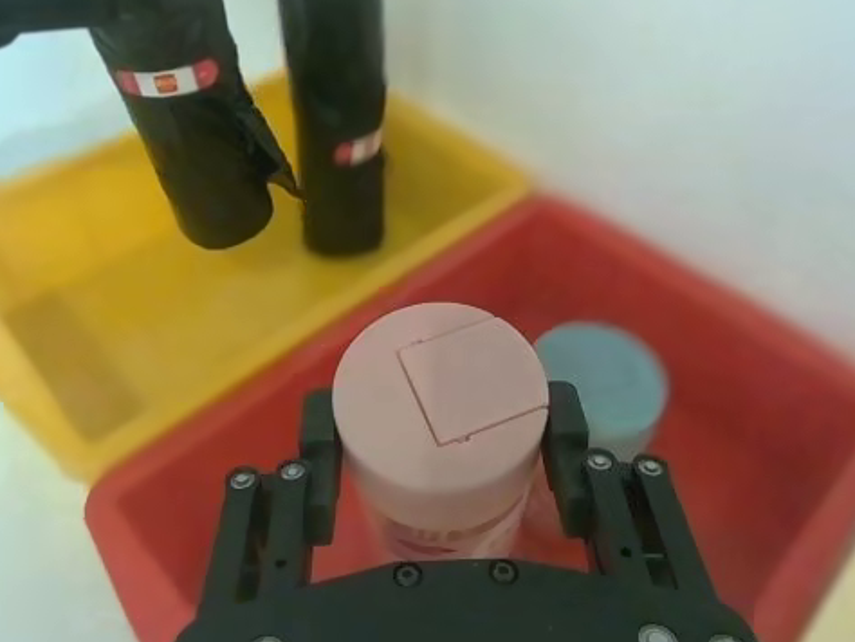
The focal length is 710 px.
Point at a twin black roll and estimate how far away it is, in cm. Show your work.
Pixel: (334, 94)
Opposite edges: (293, 107), (384, 97)
Apparent span = √((384 - 293)² + (107 - 97)²) = 92 px
Actual span ≈ 4.4 cm
Depth = focal length · actual span / apparent span = 710 · 4.4 / 92 = 34.0 cm
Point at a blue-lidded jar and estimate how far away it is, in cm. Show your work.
Pixel: (603, 385)
Opposite edges: (574, 324), (650, 438)
Apparent span = √((650 - 574)² + (438 - 324)²) = 137 px
Actual span ≈ 4.9 cm
Depth = focal length · actual span / apparent span = 710 · 4.9 / 137 = 25.4 cm
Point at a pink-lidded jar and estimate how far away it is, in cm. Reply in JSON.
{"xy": [433, 403], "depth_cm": 15.2}
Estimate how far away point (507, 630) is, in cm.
9.3
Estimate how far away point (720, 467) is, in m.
0.307
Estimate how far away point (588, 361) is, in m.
0.249
